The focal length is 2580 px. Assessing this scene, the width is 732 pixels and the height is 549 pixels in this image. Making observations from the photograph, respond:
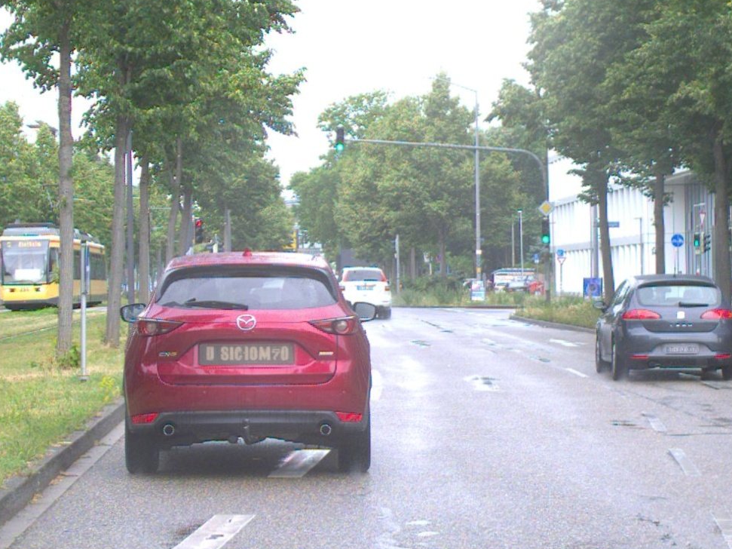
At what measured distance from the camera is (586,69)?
68.0m

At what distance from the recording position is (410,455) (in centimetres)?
2103

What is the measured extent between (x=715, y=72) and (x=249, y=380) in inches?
1173

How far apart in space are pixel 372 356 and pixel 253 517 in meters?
2.86

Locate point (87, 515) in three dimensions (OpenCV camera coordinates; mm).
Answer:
(-1720, 1476, 15897)

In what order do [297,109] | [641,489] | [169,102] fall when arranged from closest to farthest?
[641,489] < [169,102] < [297,109]

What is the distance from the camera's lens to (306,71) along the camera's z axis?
212 feet

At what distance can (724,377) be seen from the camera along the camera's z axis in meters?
34.3

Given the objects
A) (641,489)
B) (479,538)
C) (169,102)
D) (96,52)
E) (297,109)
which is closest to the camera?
(479,538)

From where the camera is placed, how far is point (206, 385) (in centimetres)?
1812

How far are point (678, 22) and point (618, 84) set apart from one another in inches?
367

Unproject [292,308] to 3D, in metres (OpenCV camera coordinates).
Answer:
(-0.51, 0.23, 18.22)

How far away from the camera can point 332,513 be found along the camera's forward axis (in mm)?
15955

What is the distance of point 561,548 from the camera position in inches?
554

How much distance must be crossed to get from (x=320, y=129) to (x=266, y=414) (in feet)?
189

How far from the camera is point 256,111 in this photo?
63603mm

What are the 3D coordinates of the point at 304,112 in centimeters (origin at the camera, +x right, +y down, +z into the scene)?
(-180, -466, 7507)

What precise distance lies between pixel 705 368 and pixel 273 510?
61.9 ft

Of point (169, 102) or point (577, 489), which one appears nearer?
point (577, 489)

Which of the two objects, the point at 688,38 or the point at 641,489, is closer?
the point at 641,489

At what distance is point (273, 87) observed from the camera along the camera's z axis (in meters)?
63.7

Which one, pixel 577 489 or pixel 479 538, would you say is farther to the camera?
pixel 577 489

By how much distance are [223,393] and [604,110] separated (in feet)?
165
